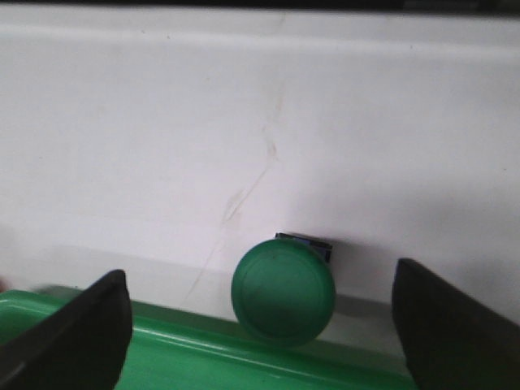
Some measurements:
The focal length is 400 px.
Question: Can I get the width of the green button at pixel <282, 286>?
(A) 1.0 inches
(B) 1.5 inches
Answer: B

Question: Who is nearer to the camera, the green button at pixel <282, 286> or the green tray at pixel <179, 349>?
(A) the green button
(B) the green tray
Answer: A

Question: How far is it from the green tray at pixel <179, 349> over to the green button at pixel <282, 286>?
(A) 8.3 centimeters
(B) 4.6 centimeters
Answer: A

